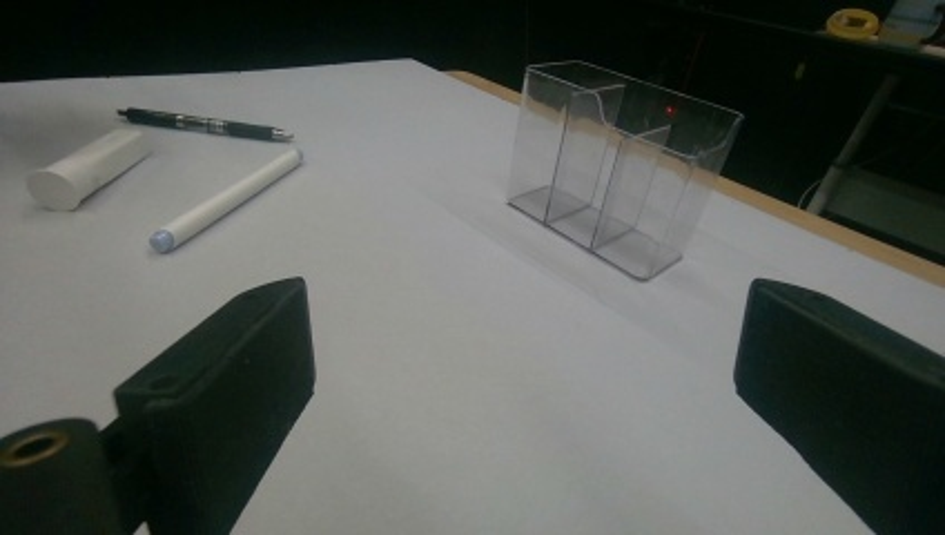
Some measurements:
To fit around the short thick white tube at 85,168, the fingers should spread 3.1 cm.
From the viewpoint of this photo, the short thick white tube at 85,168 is 30.5 cm away.
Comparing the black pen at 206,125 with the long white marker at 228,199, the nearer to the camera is the long white marker.
